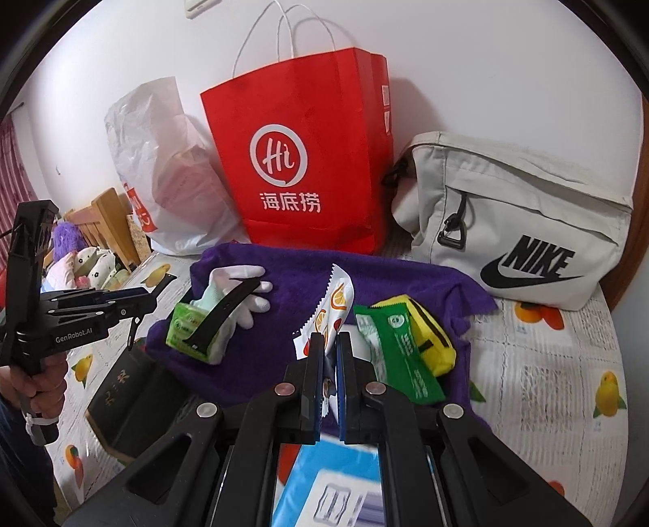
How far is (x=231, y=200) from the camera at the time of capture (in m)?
0.403

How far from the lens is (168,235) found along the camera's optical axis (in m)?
0.365

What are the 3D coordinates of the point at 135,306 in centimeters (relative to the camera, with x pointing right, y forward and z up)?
(-17.4, 17.3, -2.7)

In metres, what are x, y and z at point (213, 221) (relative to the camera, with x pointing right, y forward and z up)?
(-0.197, 0.384, 0.091)

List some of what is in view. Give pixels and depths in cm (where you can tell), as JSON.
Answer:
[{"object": "beige Nike bag", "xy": [519, 219], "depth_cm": 20.0}, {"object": "fruit-print sachet", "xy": [339, 300], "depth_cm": 12.3}, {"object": "dark box", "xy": [130, 397]}, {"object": "green tissue pack", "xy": [183, 324], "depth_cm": 24.1}, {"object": "green wipes packet", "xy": [402, 357], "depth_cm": 18.2}, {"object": "yellow pouch", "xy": [430, 337], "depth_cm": 20.6}]

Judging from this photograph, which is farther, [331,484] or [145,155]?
[145,155]

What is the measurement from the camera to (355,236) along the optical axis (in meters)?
0.320

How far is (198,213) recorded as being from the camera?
36.1 centimetres

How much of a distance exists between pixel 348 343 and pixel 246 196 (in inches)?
12.58

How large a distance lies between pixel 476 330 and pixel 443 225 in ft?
0.411

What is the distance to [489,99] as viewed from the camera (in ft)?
0.749

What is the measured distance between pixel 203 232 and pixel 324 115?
10.91 inches

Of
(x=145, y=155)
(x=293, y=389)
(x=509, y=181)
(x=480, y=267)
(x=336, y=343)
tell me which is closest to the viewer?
(x=293, y=389)

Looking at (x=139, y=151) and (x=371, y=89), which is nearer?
(x=371, y=89)

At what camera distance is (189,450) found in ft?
0.139

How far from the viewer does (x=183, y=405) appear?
214 mm

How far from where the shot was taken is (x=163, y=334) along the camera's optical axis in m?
0.251

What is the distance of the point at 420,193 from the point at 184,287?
0.378m
